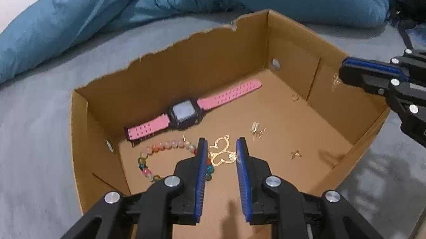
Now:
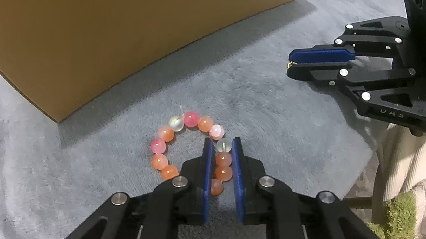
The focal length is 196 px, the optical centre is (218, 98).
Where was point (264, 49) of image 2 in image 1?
hidden
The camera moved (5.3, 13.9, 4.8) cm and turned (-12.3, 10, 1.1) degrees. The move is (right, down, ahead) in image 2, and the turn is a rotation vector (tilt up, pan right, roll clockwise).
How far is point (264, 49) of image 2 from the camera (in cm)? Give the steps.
Same point in image 1: hidden, so can't triangulate
Estimated depth ~ 16.3 cm
